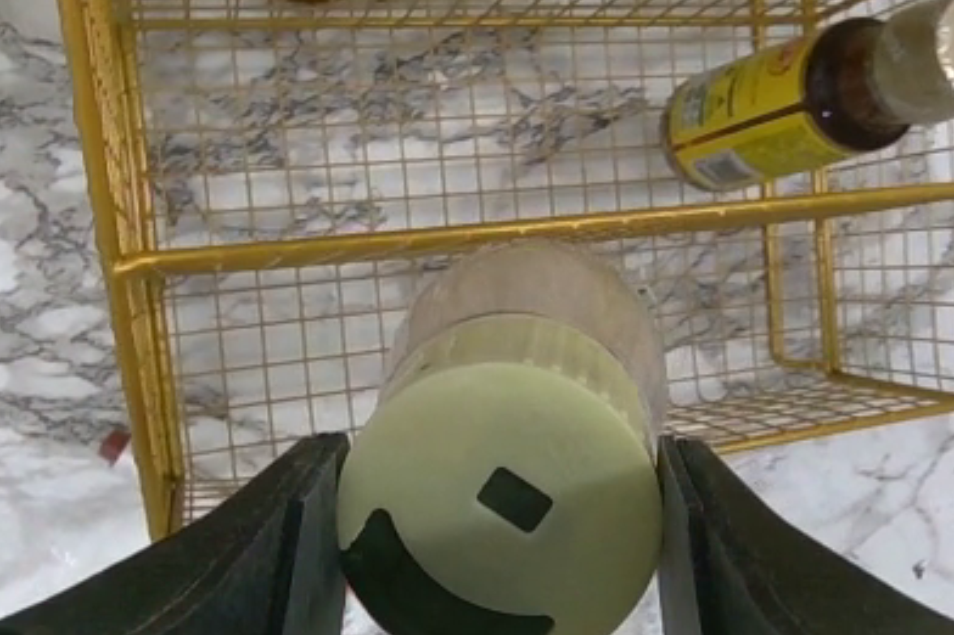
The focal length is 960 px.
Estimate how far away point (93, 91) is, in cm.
16.9
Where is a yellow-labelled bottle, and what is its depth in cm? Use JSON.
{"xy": [809, 103], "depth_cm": 26.1}
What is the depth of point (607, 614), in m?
0.136
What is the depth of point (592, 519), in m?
0.132
